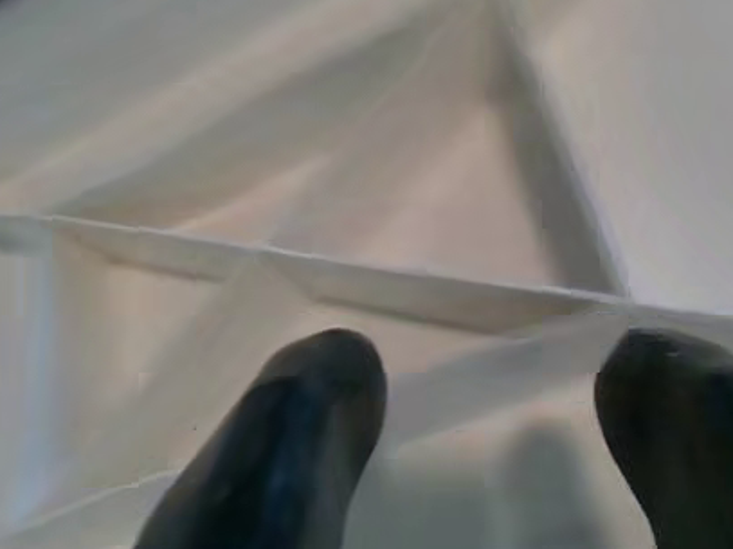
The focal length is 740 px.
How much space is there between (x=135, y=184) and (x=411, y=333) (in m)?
0.105

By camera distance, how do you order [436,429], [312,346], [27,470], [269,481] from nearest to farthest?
[269,481] < [312,346] < [436,429] < [27,470]

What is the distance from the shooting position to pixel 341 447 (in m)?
0.080

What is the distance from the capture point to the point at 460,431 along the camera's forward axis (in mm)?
137

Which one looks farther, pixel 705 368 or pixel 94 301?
pixel 94 301

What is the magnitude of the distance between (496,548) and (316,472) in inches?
2.70

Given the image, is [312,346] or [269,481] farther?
[312,346]

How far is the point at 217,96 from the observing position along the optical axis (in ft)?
0.720

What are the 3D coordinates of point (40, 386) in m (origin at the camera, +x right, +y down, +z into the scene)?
(-0.087, 0.030, 0.203)

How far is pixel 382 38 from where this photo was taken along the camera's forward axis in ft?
0.631

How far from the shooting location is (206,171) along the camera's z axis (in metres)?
0.210

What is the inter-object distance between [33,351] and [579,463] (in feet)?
0.517

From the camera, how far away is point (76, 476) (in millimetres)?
182

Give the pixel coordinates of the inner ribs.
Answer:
(391, 288)

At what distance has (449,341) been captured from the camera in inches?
5.99

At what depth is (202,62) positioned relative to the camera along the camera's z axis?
228 millimetres

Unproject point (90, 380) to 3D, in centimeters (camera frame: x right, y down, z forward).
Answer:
(-7.1, 2.8, 19.6)

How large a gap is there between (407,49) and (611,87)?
57 mm
